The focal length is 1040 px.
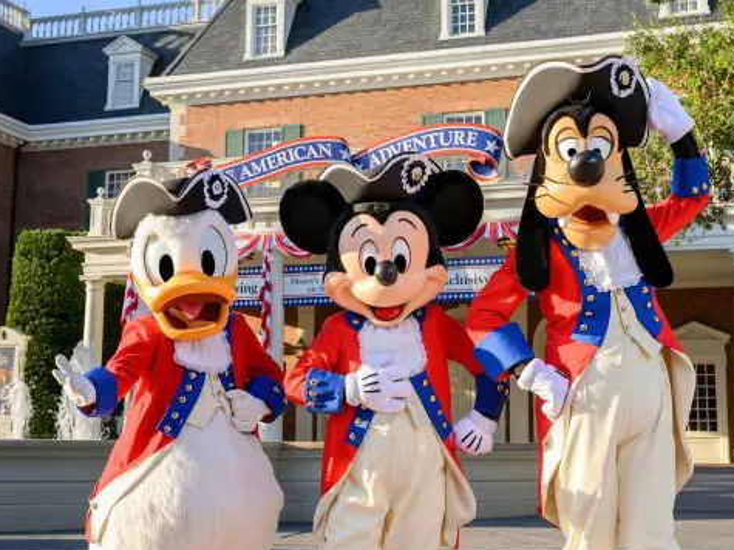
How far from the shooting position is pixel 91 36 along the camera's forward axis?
27366 millimetres

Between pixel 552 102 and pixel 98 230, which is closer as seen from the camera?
pixel 552 102

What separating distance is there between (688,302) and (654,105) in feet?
53.4

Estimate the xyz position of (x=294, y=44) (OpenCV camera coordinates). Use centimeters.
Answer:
(-151, -480, 2164)

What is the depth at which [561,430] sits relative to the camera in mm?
4208

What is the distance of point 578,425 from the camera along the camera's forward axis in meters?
4.15

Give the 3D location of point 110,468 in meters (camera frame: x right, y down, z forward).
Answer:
(-1.07, 0.81, 4.41)

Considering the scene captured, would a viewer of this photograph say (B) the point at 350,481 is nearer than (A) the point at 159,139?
Yes

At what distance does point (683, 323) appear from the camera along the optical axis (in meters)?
19.8

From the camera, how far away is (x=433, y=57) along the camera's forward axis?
789 inches

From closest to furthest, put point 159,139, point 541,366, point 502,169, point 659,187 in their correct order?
point 541,366
point 659,187
point 502,169
point 159,139

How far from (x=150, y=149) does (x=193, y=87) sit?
3.55 meters

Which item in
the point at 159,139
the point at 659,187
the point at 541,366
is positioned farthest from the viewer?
the point at 159,139

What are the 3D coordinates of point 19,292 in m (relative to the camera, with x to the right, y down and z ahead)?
(-7.20, 0.37, 21.78)

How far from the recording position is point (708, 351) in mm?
19642

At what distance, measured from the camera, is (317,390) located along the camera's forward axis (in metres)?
4.41

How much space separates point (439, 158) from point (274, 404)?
12772 mm

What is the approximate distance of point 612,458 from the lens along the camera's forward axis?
411 centimetres

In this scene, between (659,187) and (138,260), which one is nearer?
(138,260)

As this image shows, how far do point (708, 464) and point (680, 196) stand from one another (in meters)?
15.7

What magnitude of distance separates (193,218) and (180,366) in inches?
26.6

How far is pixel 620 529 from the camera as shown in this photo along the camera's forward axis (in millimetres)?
4115

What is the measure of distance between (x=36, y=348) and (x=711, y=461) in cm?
1340
